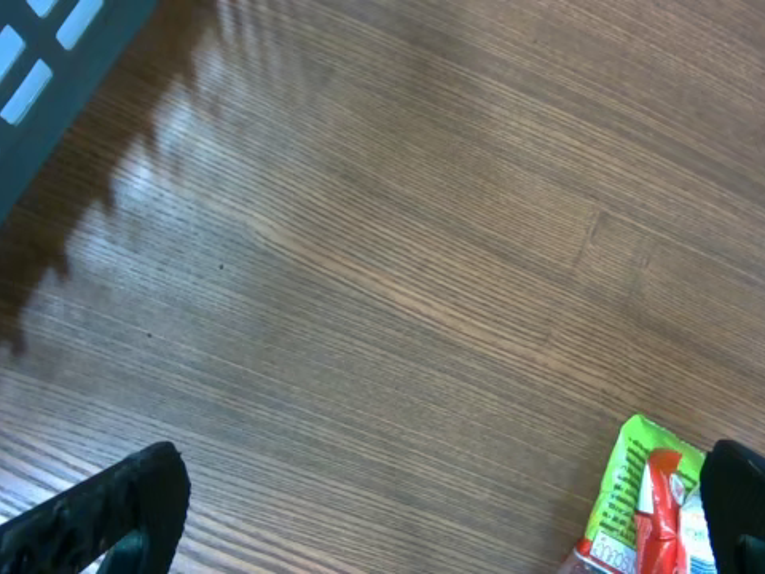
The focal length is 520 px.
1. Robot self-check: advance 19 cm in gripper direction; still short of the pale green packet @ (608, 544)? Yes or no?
no
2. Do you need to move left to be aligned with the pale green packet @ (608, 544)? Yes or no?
no
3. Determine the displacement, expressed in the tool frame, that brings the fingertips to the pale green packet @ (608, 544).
7.7 cm to the right / 14.7 cm down / 9.7 cm forward
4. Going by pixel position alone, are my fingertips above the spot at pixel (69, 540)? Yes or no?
yes
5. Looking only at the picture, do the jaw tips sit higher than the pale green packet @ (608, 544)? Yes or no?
yes
